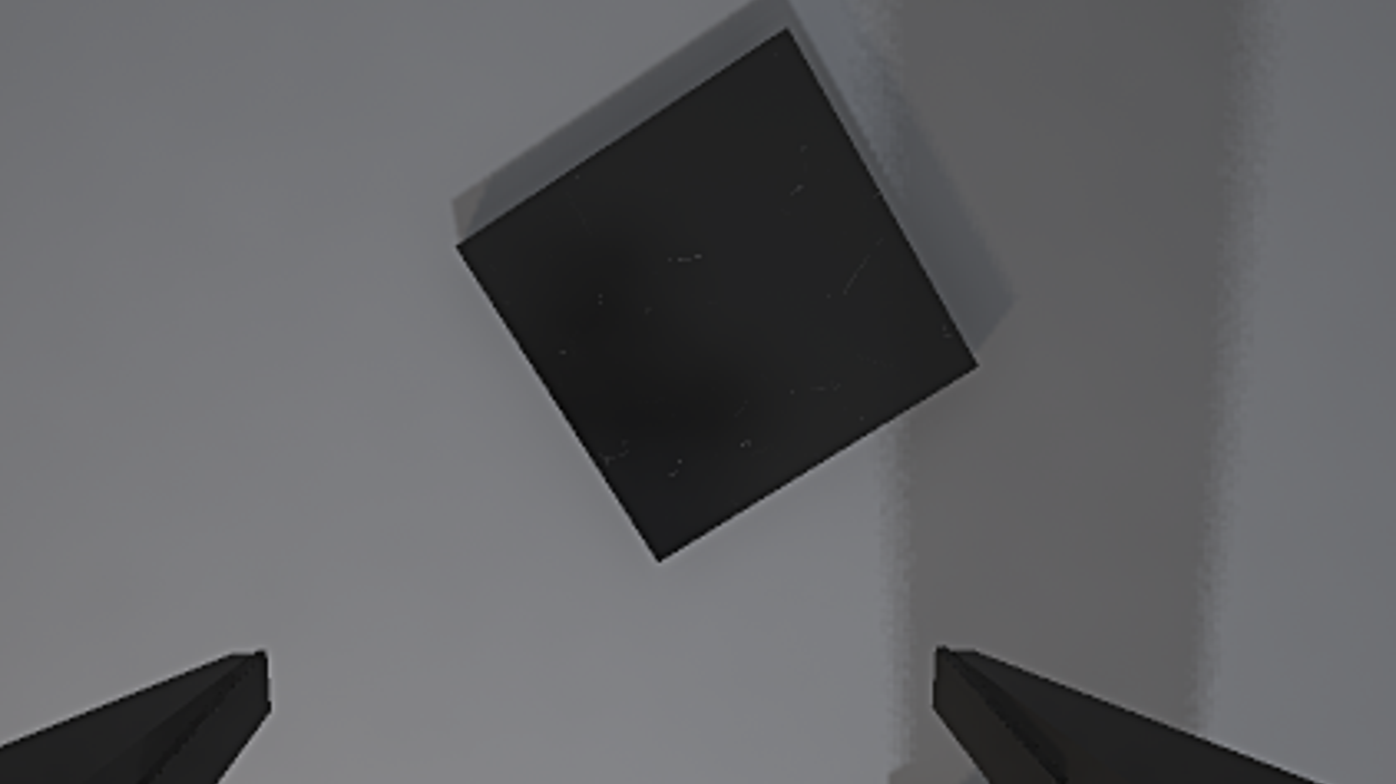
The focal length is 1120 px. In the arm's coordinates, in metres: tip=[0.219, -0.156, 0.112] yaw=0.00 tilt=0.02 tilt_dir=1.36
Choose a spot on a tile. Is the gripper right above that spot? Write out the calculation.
Tile: pixel (719, 299)
Going straight down, the gripper lands at: (597, 490)
Offset right in the picture: about 0.026 m
Offset up in the picture: about 0.042 m
Picture right, in the arm's axes = (cos(yaw), sin(yaw)) = (cos(0.00), sin(0.00)) = (1.000, 0.000)
Picture up, in the arm's axes = (-sin(yaw), cos(yaw)) = (0.000, 1.000)
Move = offset right * picture right + offset up * picture up = 0.026 * (1.000, 0.000) + 0.042 * (0.000, 1.000) = (0.026, 0.042) m
New position = tip + move = (0.219, -0.156) + (0.026, 0.042) = (0.245, -0.114) m
Distance to move = sqrt(0.026^2 + 0.042^2) = 0.049 m
Lined up (within 0.02 m)? 0.049 >= 0.02, so no
